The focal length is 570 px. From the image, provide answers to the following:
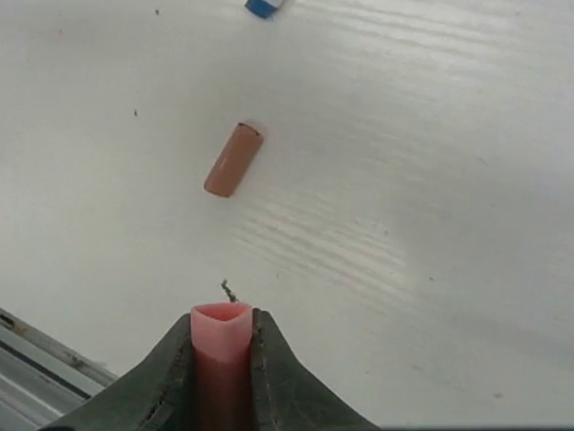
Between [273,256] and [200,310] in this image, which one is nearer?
[200,310]

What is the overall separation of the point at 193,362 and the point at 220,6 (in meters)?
0.169

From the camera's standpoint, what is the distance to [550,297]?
7.78 inches

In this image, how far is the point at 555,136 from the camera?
0.191m

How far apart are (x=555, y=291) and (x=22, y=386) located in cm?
28.9

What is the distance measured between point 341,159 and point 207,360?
12.3 cm

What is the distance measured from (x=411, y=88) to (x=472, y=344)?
9.5cm

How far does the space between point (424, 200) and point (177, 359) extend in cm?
13.2

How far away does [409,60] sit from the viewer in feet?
0.680

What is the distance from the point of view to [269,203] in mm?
238

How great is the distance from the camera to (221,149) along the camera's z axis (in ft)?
0.801

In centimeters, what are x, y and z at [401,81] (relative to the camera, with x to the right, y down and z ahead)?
(4.0, -4.7, 20.9)

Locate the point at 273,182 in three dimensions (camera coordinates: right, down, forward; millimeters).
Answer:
(-6, -13, 236)

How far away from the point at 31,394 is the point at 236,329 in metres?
0.261

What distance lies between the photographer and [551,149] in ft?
0.631

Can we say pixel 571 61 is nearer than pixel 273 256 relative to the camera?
Yes

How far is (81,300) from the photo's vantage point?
0.292 metres

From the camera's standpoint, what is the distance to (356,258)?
8.86 inches

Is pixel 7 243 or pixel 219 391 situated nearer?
pixel 219 391

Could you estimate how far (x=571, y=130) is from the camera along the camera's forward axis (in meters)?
0.189

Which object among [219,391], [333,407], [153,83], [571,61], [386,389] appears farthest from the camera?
[153,83]

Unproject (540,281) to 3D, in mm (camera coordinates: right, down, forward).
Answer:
(86, 23, 198)

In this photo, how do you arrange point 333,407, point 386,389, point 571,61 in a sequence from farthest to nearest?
1. point 386,389
2. point 571,61
3. point 333,407
